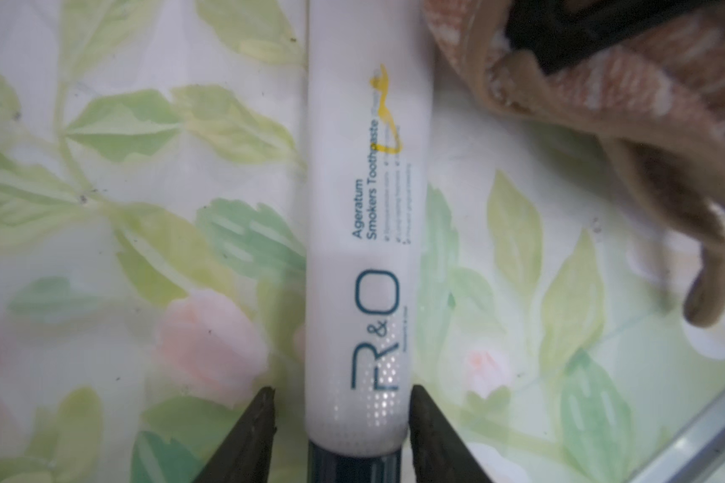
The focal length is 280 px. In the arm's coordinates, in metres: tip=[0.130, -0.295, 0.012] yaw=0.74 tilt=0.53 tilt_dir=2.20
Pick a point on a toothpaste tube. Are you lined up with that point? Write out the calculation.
Toothpaste tube: pixel (364, 210)
Going straight down, the gripper lands at: (348, 407)
Error right in the image ≈ 0.005 m
Error up in the image ≈ 0.060 m
Image right, in the arm's axes = (cos(yaw), sin(yaw)) = (cos(0.74), sin(0.74)) = (0.738, 0.674)
Image up, in the arm's axes = (-sin(yaw), cos(yaw)) = (-0.674, 0.738)
Move = error right · image right + error up · image up = 0.005 · (0.738, 0.674) + 0.060 · (-0.674, 0.738) = (-0.037, 0.048) m
Goal = tip + move = (0.130, -0.295) + (-0.037, 0.048) = (0.093, -0.247) m
Length of the move = √((-0.037)² + 0.048²) = 0.061 m
Lined up (within 0.02 m)? 0.061 ≥ 0.02, so no
